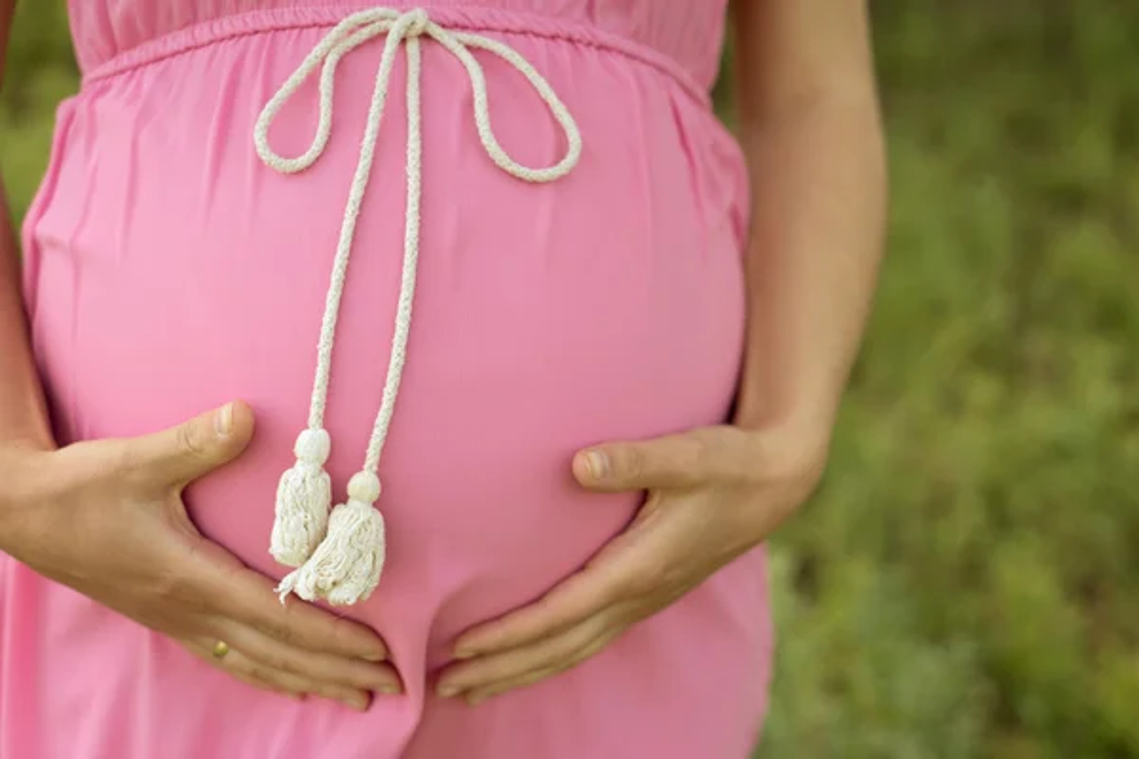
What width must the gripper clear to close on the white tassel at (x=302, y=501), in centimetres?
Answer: roughly 2.2 cm
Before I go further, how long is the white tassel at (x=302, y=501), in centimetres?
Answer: roughly 6.0 cm
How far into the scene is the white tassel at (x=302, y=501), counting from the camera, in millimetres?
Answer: roughly 781 mm
